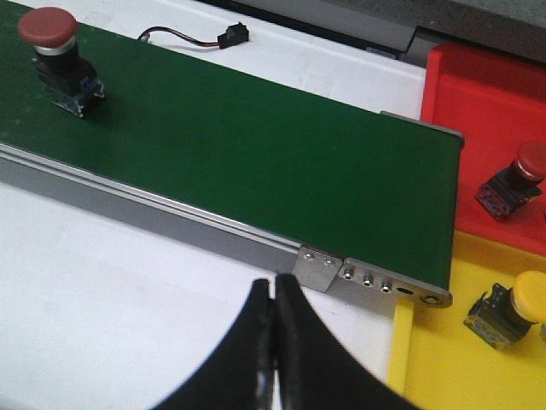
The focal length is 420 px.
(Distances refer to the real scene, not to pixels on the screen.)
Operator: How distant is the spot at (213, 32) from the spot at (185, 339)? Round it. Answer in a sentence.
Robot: Measured in 3D, the distance from the spot at (185, 339) to the spot at (213, 32) is 37 cm.
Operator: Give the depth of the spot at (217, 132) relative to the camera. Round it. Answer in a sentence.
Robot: The camera's distance to the spot at (217, 132) comes out to 36 cm.
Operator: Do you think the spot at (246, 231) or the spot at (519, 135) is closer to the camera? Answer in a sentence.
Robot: When the spot at (246, 231) and the spot at (519, 135) are compared by distance to the camera, the closer is the spot at (246, 231).
